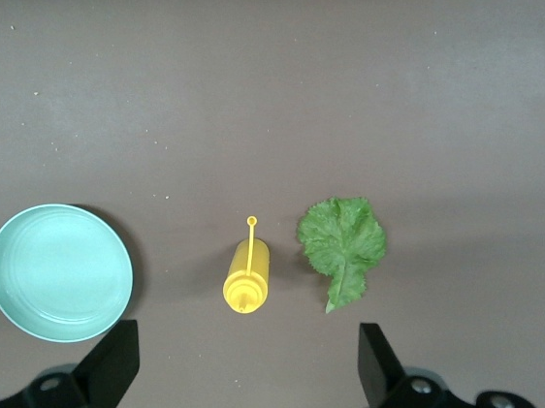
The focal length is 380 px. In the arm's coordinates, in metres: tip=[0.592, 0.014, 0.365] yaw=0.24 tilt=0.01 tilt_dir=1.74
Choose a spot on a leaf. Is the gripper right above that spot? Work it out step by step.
Leaf: at (342, 235)
Going straight down, the gripper lands at: (266, 209)
Gap right in the picture ≈ 0.107 m
Gap up in the picture ≈ -0.039 m
Picture right, in the arm's axes = (cos(yaw), sin(yaw)) = (cos(0.24), sin(0.24)) = (0.971, 0.238)
Picture up, in the arm's axes = (-sin(yaw), cos(yaw)) = (-0.238, 0.971)
Move = gap right * picture right + gap up * picture up = 0.107 * (0.971, 0.238) + (-0.039) * (-0.238, 0.971) = (0.113, -0.012) m
New position = tip + move = (0.592, 0.014) + (0.113, -0.012) = (0.705, 0.002) m
Distance to move = sqrt(0.113^2 + (-0.012)^2) = 0.114 m
Lined up (within 0.02 m)? 0.114 >= 0.02, so no
